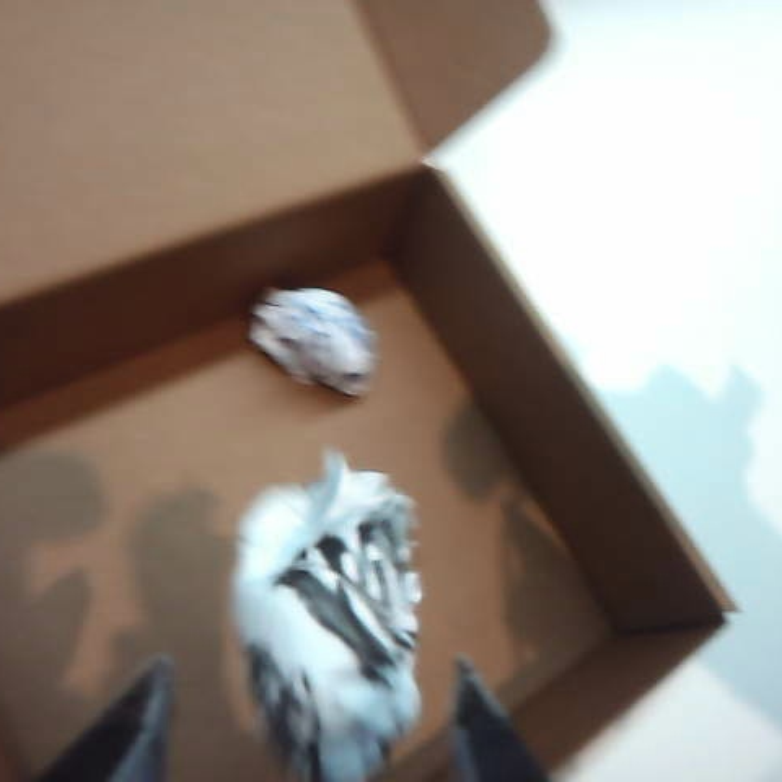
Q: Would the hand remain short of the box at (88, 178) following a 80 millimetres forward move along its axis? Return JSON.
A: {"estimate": true}
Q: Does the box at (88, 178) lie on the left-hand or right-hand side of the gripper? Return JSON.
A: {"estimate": "left"}
